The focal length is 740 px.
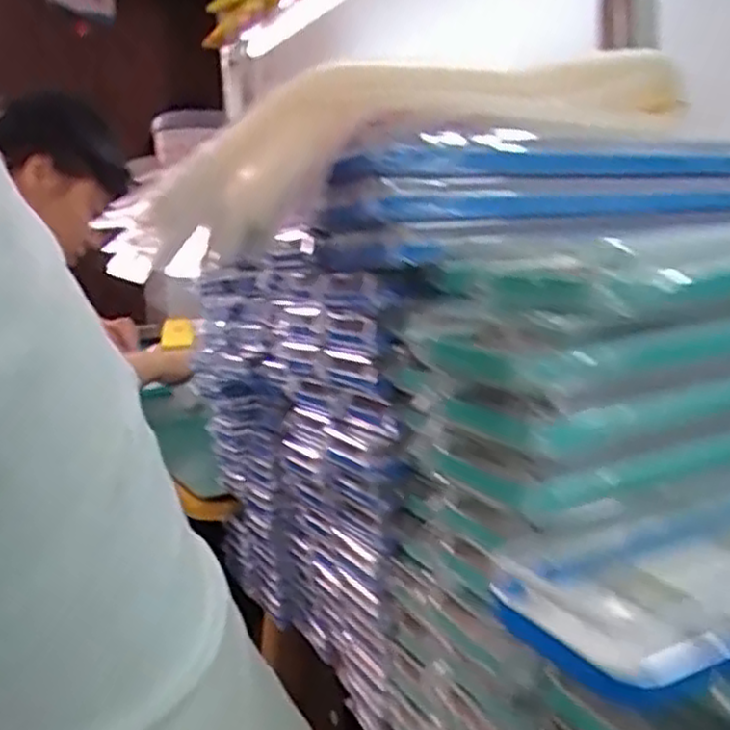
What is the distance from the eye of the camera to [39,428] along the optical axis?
165 mm

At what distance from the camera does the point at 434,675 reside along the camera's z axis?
300mm

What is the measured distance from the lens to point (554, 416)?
0.22 meters

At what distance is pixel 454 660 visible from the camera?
0.29 m

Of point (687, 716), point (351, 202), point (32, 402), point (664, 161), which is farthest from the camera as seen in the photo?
point (664, 161)

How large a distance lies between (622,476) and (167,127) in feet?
7.99

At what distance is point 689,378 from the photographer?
0.25 m

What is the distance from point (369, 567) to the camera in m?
0.37

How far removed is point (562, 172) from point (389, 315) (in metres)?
0.12

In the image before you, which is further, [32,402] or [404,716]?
[404,716]

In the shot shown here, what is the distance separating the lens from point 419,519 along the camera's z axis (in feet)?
1.15

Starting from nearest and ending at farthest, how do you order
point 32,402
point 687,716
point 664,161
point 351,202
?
point 32,402
point 687,716
point 351,202
point 664,161

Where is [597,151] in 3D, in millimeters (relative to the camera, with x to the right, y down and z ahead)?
(117, -107, 370)

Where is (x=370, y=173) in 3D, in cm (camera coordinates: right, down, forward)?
(0.2, -8.4, 32.3)

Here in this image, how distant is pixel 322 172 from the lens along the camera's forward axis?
353mm

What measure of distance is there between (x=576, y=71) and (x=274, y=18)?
1498 mm

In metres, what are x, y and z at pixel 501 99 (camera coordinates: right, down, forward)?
(0.071, -0.139, 0.385)

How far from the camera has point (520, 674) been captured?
0.787 feet

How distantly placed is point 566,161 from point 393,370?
0.14 m

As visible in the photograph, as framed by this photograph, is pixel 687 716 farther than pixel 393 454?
No

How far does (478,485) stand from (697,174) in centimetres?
28.5

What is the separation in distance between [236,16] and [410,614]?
1.88 metres

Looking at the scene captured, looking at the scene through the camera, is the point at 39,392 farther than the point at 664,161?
No
